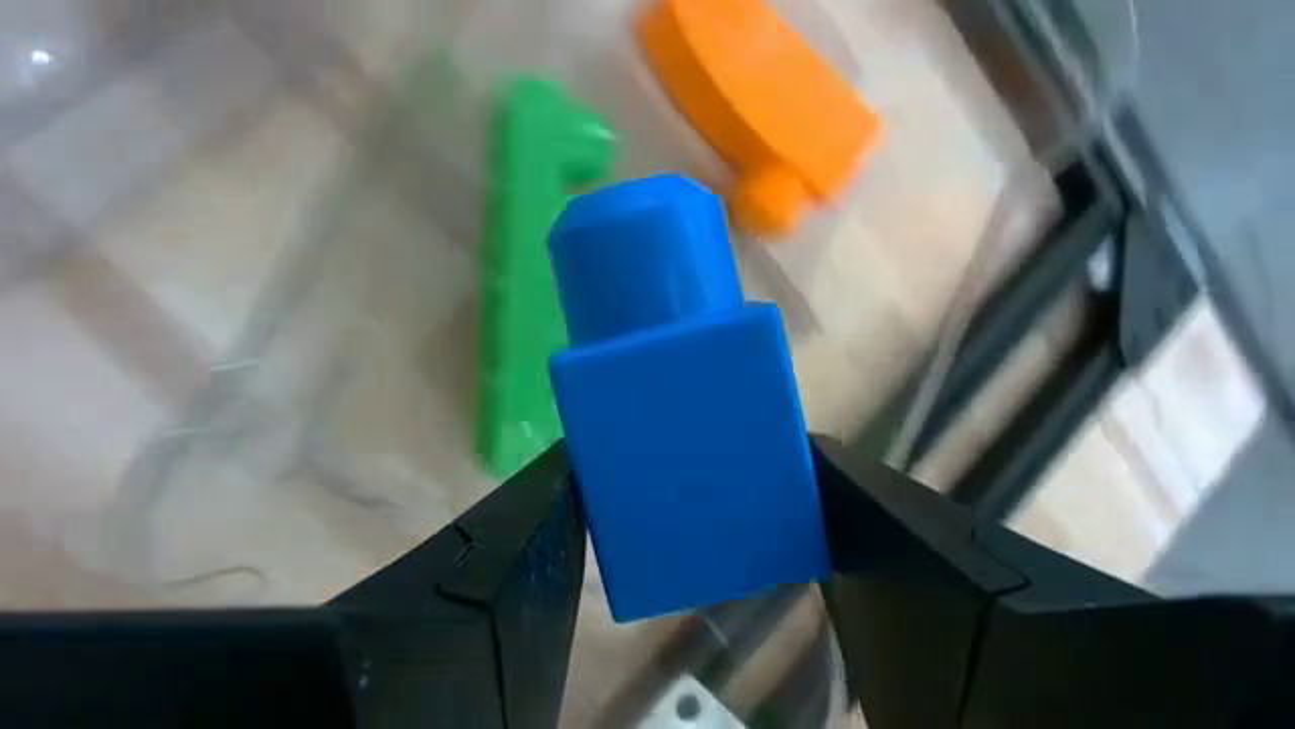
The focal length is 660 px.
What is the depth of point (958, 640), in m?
0.063
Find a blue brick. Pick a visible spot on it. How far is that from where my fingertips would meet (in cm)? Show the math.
Where the fingertips would meet: pixel (708, 474), depth ~ 10.9 cm
Blue brick: pixel (678, 434), depth ~ 8.6 cm
Ahead = object depth - fingertip depth = 8.6 - 10.9 = -2.3 cm
Right of the fingertips ~ -0.6 cm
Down from the fingertips ~ -0.9 cm
Distance = sqrt(ahead**2 + right**2 + down**2) = sqrt((-2.3)**2 + (-0.6)**2 + (-0.9)**2) = 2.5 cm
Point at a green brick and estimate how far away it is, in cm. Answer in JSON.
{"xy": [523, 266], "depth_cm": 20.6}
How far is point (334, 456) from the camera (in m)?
0.225
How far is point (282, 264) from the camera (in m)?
0.218
